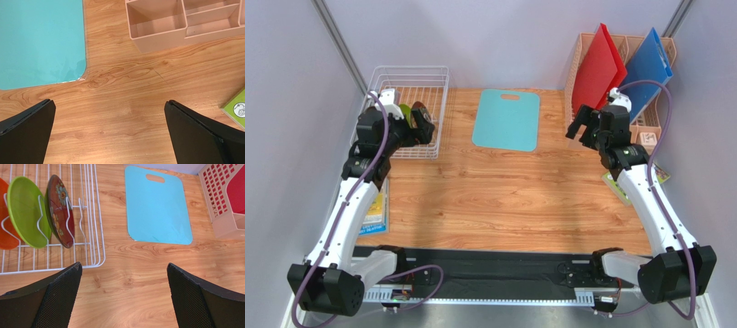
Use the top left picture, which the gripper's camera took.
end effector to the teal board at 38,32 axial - 0.299 metres
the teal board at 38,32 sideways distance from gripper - Left by 0.167 metres
